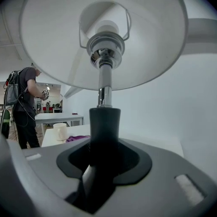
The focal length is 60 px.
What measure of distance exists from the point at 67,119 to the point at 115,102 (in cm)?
93.3

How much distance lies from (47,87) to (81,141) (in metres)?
5.349

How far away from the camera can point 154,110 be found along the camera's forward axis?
354 mm

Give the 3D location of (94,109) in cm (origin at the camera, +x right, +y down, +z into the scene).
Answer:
(-1.5, 0.1, 6.8)

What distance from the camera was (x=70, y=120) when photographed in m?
1.060

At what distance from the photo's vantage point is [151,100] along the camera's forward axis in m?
0.368

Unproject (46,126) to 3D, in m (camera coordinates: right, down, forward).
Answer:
(-2.683, 0.834, 2.053)

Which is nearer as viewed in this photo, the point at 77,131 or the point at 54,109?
the point at 77,131

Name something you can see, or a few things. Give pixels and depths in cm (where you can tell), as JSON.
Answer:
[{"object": "cup", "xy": [60, 131], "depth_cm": 28.6}, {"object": "cloth", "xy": [77, 138]}, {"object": "counter", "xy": [154, 142], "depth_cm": 32.8}, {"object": "shade", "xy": [53, 42]}]

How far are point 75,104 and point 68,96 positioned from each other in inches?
53.47

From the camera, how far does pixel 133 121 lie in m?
0.463

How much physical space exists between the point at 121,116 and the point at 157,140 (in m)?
0.316

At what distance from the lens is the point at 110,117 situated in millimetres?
67

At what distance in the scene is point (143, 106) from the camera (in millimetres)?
406

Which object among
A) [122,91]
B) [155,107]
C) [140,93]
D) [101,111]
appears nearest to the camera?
[101,111]

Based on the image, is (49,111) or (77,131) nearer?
(77,131)

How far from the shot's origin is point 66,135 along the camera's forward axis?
0.332m

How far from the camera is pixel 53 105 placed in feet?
12.050
